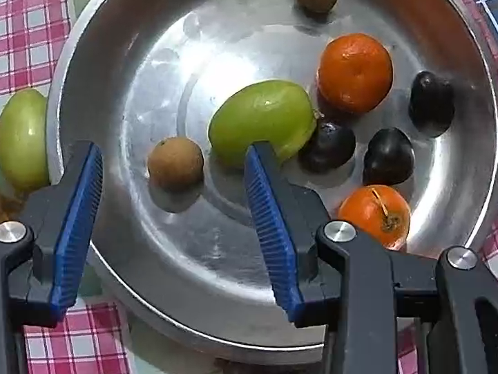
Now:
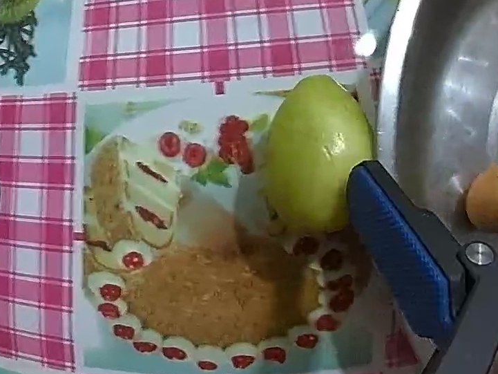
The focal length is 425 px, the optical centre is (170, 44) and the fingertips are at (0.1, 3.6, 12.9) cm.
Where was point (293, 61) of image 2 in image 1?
[27, 82]
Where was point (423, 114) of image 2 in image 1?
[111, 106]
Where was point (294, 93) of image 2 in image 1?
[10, 102]
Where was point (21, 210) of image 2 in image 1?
out of view
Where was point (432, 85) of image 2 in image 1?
[120, 84]
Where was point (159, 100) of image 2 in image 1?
out of view
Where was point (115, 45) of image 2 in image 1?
out of view
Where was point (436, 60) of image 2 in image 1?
[123, 65]
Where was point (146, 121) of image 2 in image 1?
out of view
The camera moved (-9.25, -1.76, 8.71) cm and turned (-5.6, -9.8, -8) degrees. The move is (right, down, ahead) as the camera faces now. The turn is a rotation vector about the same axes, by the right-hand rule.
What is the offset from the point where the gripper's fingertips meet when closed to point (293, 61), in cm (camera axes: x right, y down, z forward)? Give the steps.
Same point in image 1: (27, 82)
Lens distortion: small
Without the rotation = (27, 82) rotated by (5.6, 9.8, 8) degrees = (103, 25)
Shift in x = 103 - 293 = -190 px
Pixels from centre = 103 - 170 = -67 px
Depth = (focal length * move right - pixels from centre * move ahead) / shift = (425 * (-9.25) - (-67) * 8.71) / (-190) = (-3931.25 - (-583.57)) / (-190) = -3347.68 / (-190) = 17.6 cm
Right of the camera = (x - centre x) * depth / focal length = (293 - 170) * 17.6 / 425 = 5.1 cm
Down from the camera = (y - centre y) * depth / focal length = (61 - 44) * 17.6 / 425 = 0.7 cm
Offset = (right, down, depth) - fingertips = (5.1, 0.7, 17.6) - (0.1, 3.6, 12.9) = (5.0, -2.9, 4.7) cm
Between the fingers? no
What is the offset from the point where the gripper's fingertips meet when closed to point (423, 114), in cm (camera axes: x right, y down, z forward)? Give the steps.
Same point in image 1: (111, 106)
Lens distortion: too large to triangulate
Depth: about 13.8 cm
Right of the camera: about 9.5 cm
Down from the camera: about 2.6 cm
Offset = (right, down, depth) - fingertips = (9.5, 2.6, 13.8) - (0.1, 3.6, 12.9) = (9.4, -1.0, 0.9) cm
Between the fingers? no
